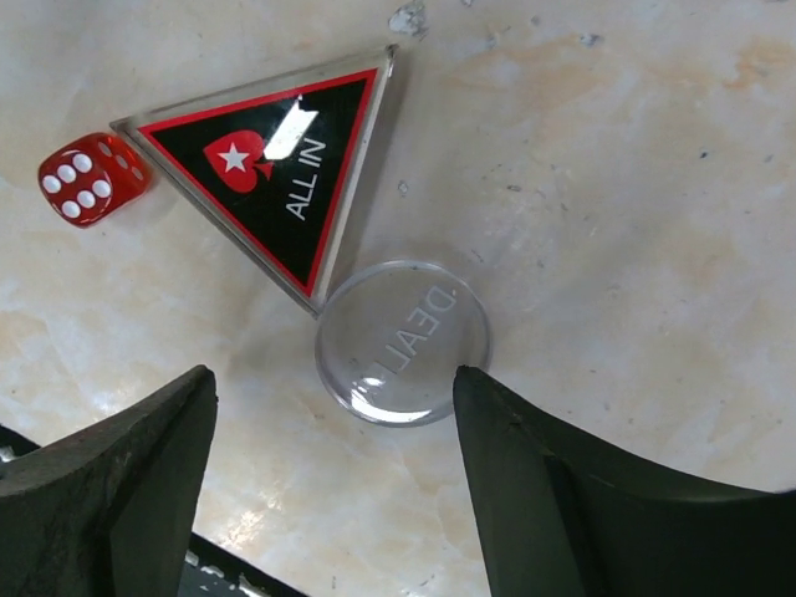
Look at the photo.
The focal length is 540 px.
<question>The small red die width? Use mm. Roughly is fine.</question>
<answer>23 mm</answer>
